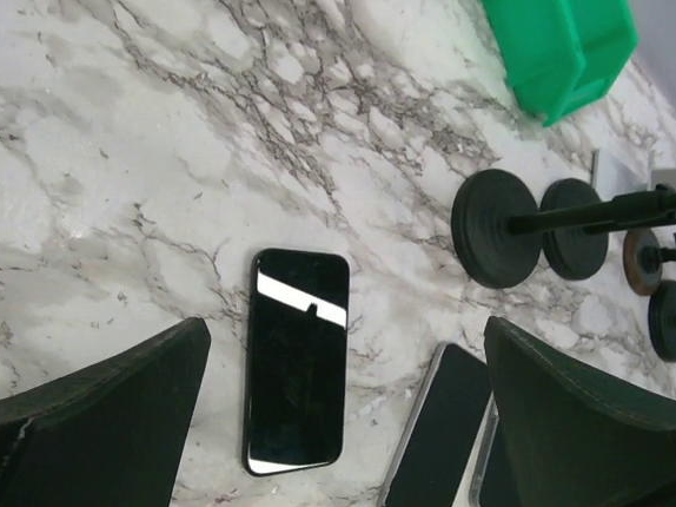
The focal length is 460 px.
How long is it, the phone at (295, 394)?

147 mm.

how far away is the green bin from the camera in this shot

397 mm.

What is the depth value of the phone at (295, 394)?

309 mm.

